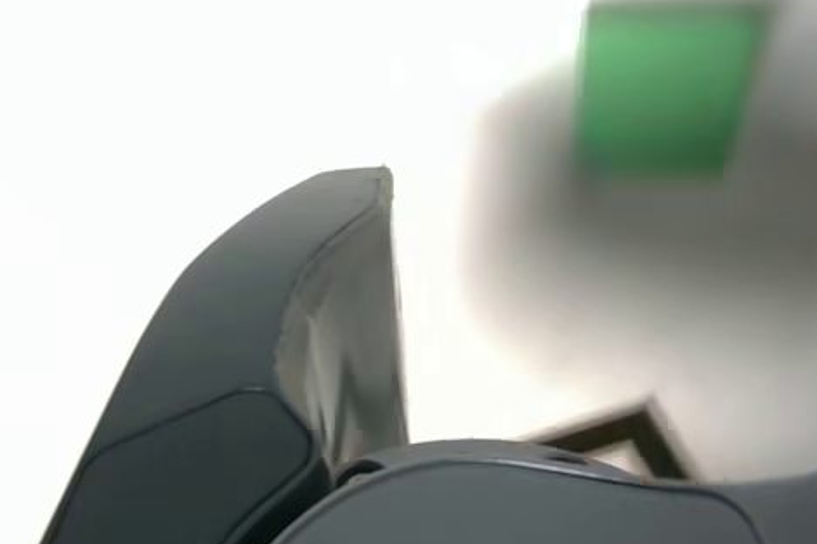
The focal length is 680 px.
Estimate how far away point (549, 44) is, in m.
0.21
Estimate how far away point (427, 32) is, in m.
0.22
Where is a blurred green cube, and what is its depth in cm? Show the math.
Location: (670, 87)
Edges: (580, 78), (748, 89)
Apparent size = √((748 - 580)² + (89 - 78)²) = 168 px
True size ≈ 4.9 cm
Distance = focal length · true size / apparent size = 680 · 4.9 / 168 = 19.8 cm
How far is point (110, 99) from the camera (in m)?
0.26
